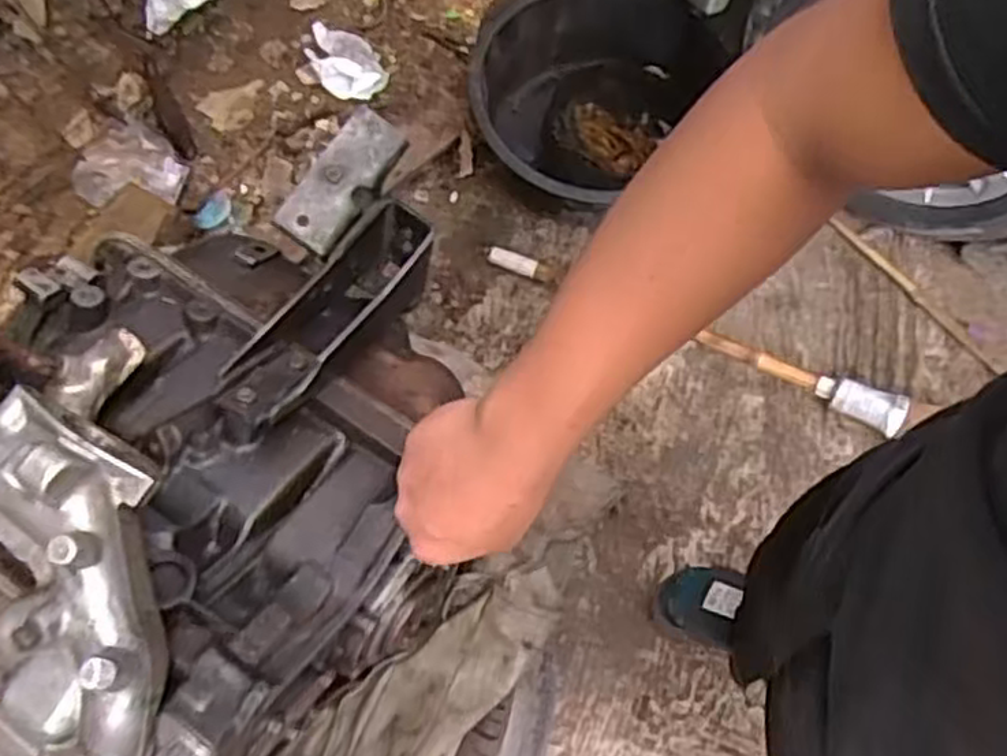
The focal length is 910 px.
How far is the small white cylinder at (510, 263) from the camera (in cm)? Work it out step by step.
Endpoints: (487, 253), (538, 271)
Actual span ~ 9.2 cm
Span in the image = sqrt((538 - 487)**2 + (271 - 253)**2) = 54 px
Depth = focal length * actual span / span in the image = 910 * 9.2 / 54 = 155.0 cm
